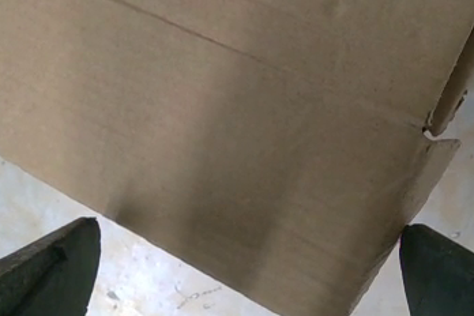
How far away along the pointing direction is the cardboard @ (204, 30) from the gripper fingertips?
~1.2 inches

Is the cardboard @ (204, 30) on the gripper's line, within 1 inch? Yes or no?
no

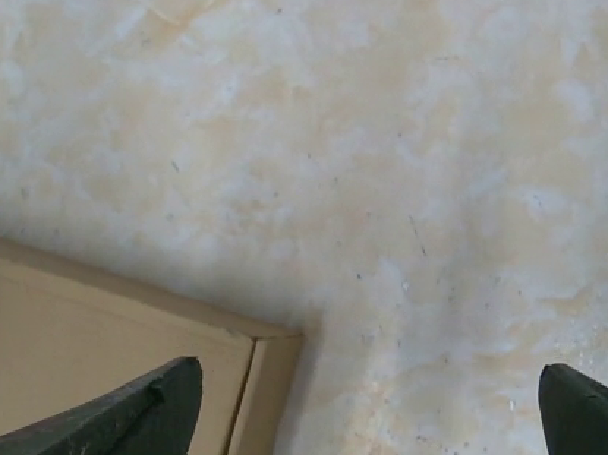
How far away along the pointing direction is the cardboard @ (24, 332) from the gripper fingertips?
~3.6 inches

